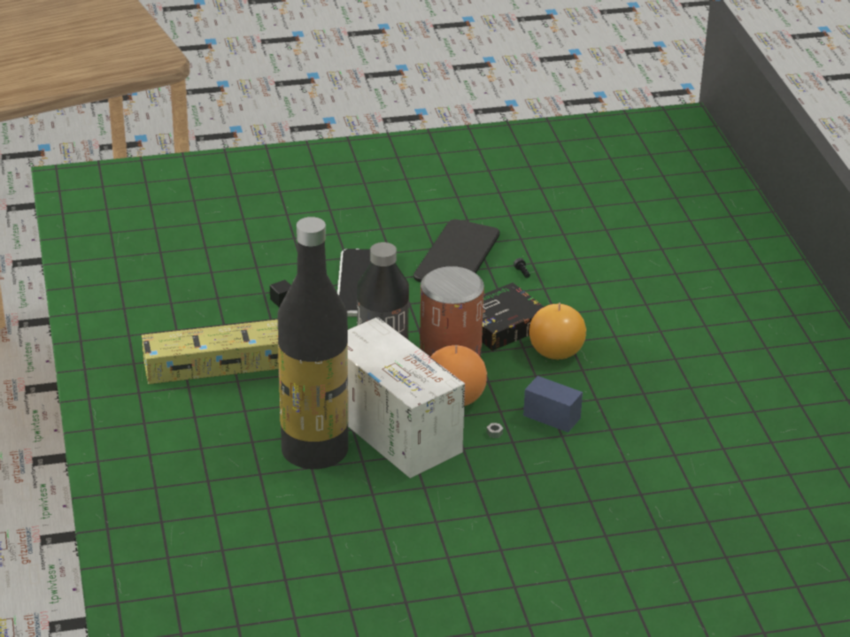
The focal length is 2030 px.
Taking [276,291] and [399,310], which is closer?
[399,310]

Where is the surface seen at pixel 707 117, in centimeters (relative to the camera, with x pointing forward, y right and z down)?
(293.2, 40.6, -29.0)

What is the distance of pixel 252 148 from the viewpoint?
2839 millimetres

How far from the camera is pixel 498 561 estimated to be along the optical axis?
7.075 ft

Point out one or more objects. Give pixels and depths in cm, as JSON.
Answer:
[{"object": "nut", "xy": [494, 430], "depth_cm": 233.6}]

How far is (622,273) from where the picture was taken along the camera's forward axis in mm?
2602

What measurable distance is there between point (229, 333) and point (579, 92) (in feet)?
7.41

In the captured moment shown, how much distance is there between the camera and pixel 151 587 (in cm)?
211.5

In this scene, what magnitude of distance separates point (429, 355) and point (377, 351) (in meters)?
0.14

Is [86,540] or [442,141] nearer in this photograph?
[86,540]

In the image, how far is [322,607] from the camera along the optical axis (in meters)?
2.10

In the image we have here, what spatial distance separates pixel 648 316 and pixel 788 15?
2.52 meters

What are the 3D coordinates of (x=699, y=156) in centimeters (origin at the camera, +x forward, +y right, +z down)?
(284.3, 38.4, -22.7)

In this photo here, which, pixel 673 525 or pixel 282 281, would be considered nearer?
pixel 673 525

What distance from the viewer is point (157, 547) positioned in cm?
216.5

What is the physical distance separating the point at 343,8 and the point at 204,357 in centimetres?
258.4

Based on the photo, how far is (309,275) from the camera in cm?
214.9

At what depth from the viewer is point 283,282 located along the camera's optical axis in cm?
253.2
